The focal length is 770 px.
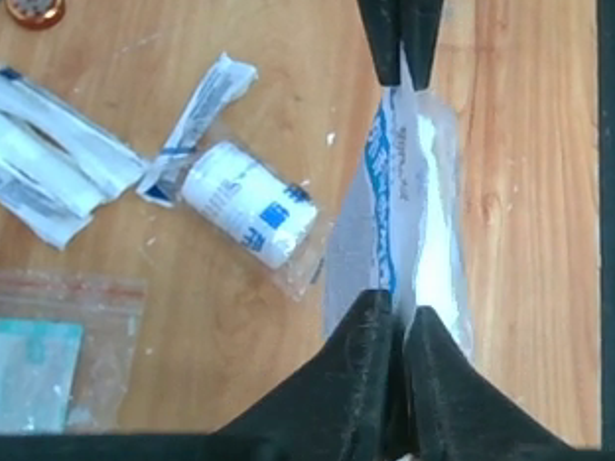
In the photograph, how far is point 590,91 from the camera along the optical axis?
0.39m

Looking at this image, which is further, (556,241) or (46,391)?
(556,241)

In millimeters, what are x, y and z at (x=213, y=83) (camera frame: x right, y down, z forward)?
(-44, -70, 374)

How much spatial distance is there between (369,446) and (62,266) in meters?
0.29

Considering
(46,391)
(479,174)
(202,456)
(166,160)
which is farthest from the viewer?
(479,174)

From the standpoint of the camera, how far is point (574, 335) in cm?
35.0

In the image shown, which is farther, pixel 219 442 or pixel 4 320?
pixel 4 320

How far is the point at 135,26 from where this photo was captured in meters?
0.39

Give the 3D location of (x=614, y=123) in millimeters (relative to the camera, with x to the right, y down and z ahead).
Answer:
(169, -60, 409)

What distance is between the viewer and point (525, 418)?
87 mm

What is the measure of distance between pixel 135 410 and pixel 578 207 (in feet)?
0.74

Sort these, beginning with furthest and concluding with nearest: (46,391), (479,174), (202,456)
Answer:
(479,174), (46,391), (202,456)

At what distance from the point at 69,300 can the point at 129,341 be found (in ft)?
0.10

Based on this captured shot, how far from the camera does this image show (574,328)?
0.35 meters

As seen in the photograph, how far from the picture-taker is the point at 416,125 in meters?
0.17

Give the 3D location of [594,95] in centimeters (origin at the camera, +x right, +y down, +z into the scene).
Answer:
(15.2, -7.2, 39.4)

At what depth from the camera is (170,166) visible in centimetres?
34.8

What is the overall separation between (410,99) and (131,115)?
0.23 m

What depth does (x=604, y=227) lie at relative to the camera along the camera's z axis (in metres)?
0.39

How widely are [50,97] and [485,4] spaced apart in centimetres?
22.5

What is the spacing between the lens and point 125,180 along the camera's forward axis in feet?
1.15

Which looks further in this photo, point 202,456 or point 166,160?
point 166,160

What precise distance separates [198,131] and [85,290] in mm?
87
